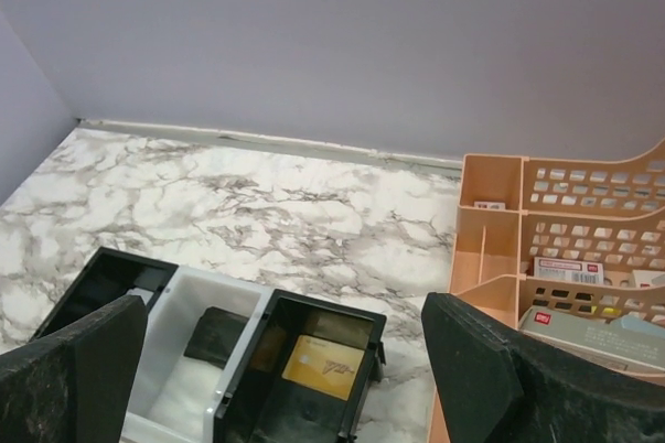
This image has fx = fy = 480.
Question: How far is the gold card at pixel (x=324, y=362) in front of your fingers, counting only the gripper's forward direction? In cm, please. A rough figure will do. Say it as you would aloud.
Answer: Fifteen centimetres

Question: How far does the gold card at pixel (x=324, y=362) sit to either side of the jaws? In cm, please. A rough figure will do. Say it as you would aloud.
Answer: Three centimetres right

